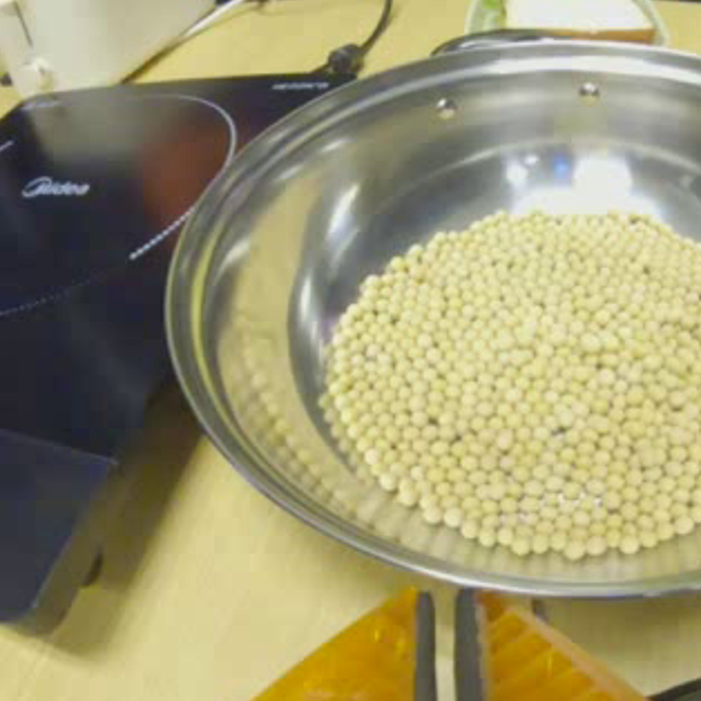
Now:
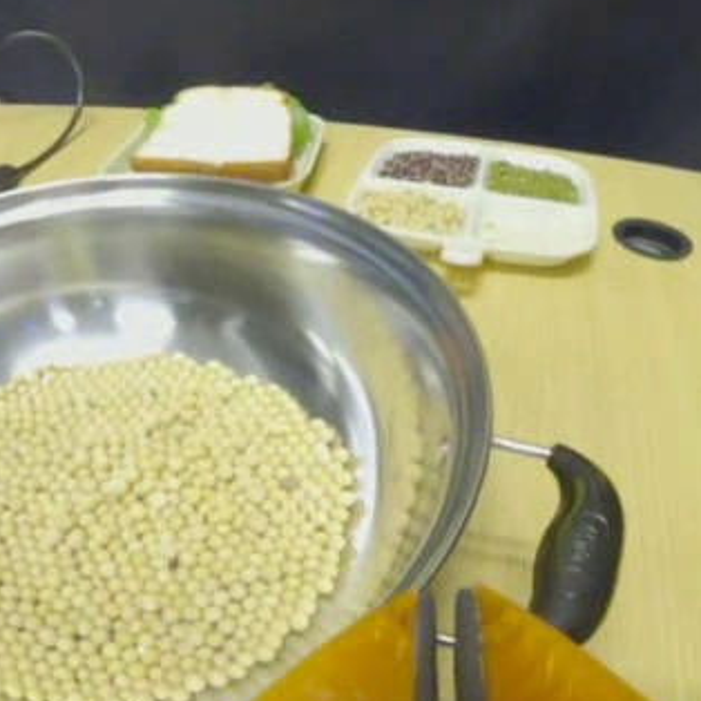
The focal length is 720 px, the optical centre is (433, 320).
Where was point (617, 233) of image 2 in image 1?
out of view
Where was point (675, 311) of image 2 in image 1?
out of view
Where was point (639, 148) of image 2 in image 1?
out of view
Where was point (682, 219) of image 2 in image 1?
out of view
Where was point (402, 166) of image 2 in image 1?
out of view
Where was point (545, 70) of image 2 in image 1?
out of view
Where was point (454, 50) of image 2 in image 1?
out of view
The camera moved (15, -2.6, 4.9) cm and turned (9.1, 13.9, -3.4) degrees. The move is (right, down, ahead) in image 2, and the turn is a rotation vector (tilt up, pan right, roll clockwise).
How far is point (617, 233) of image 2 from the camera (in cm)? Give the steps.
In image 1: out of view, so can't triangulate
Depth ≈ 47.3 cm
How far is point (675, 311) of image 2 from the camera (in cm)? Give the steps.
In image 1: out of view, so can't triangulate
Depth ≈ 39.9 cm
